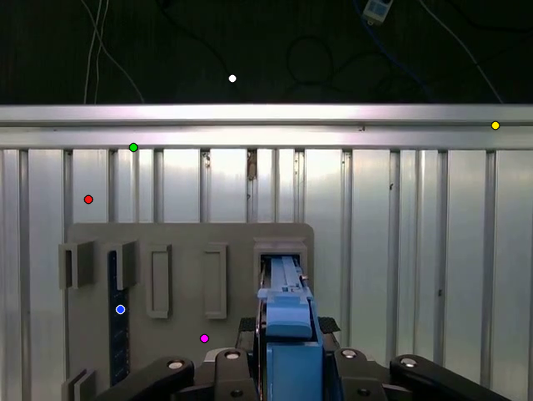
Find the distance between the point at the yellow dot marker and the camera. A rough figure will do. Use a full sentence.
Measured from the camera, the point at the yellow dot marker is 27 centimetres away.

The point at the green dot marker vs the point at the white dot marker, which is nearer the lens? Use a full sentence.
Of the point at the green dot marker and the point at the white dot marker, nearest the camera position is the point at the green dot marker.

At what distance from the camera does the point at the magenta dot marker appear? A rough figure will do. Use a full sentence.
The photo places the point at the magenta dot marker at a depth of 27 centimetres.

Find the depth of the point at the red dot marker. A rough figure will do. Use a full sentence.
In this image, the depth of the point at the red dot marker is roughly 28 centimetres.

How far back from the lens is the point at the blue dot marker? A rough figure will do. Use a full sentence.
The point at the blue dot marker appears at a camera distance of 26 centimetres.

